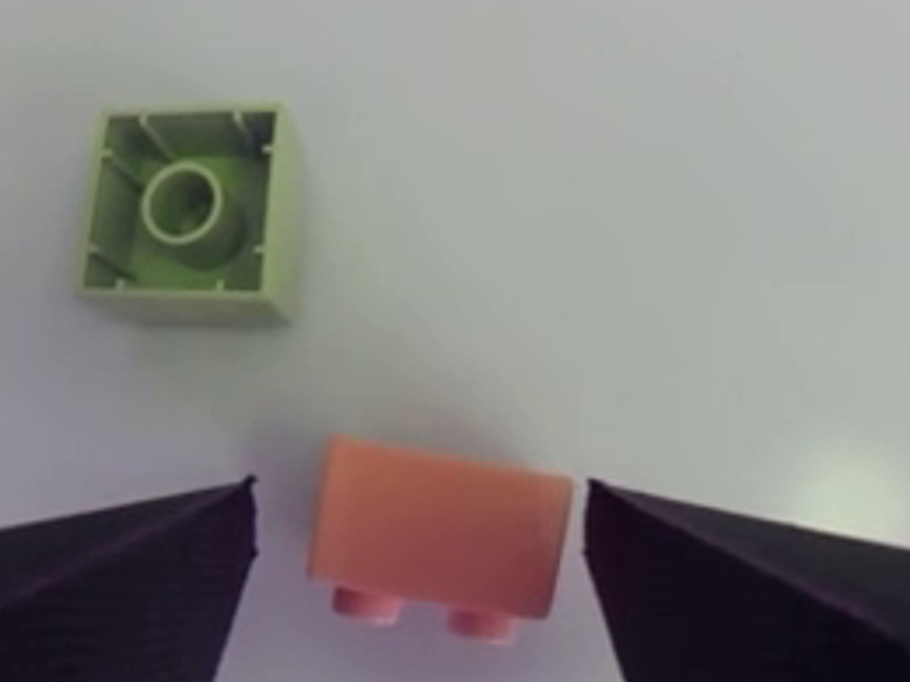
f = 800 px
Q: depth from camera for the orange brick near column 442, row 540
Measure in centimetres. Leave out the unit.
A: 10.4
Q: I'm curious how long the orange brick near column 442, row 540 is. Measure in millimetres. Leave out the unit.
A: 34
